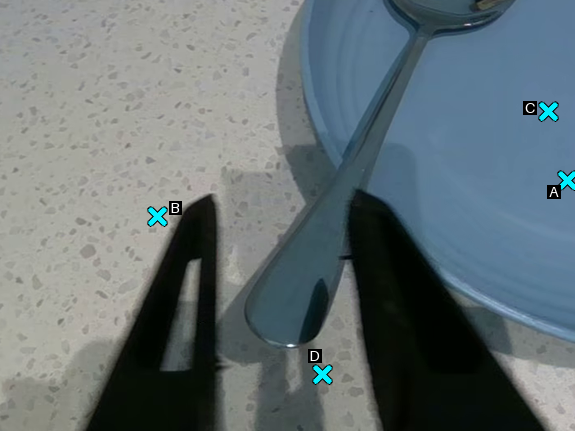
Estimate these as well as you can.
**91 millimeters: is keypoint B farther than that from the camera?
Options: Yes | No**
Yes

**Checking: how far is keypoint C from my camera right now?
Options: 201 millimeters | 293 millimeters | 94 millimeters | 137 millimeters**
201 millimeters

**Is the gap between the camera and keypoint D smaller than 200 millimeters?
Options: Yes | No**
Yes

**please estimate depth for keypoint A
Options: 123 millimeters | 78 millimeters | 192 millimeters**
192 millimeters

